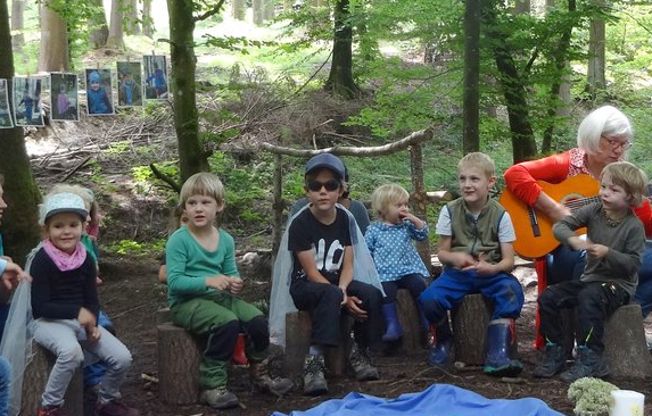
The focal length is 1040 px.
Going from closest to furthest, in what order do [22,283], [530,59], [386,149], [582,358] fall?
[22,283], [582,358], [386,149], [530,59]

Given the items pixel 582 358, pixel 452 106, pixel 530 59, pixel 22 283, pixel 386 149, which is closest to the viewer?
pixel 22 283

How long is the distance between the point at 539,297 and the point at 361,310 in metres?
1.06

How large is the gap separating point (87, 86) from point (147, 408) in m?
2.80

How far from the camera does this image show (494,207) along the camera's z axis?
20.1 feet

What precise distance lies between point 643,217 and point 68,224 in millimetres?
3166

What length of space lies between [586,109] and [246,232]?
7448 millimetres

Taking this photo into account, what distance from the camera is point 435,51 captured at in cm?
1373

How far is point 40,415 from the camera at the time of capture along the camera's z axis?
506 cm

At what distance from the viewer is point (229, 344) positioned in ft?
18.2

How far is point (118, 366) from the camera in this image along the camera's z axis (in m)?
5.32

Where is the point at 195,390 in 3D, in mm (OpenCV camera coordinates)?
(-708, 992, 5618)

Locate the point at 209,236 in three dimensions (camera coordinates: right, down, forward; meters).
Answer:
(-0.64, 0.16, 5.78)

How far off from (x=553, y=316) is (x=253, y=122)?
765cm

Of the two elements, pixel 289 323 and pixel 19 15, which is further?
pixel 19 15

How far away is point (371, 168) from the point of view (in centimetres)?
1253

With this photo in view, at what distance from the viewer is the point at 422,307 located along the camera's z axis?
6.14 metres

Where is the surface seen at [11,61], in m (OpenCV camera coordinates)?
(-2.14, -0.99, 7.18)

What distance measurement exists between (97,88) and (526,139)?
4127mm

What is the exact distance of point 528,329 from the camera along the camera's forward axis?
293 inches

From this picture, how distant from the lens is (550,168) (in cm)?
629

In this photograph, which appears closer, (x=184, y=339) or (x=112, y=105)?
(x=184, y=339)

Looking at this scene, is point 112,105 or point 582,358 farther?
point 112,105
